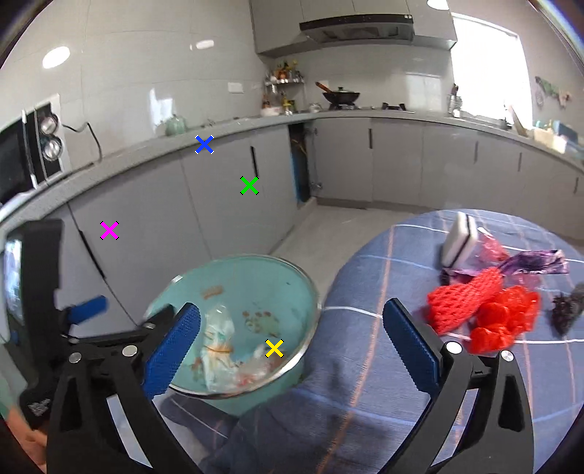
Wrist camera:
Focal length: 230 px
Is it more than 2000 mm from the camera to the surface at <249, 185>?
no
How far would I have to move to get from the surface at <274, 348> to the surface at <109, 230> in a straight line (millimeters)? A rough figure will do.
~510 mm
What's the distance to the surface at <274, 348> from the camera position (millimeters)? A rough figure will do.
~396 mm
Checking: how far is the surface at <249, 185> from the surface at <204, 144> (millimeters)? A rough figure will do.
~324 mm
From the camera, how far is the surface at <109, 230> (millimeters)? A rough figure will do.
~461 mm
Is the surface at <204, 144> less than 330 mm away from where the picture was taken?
no
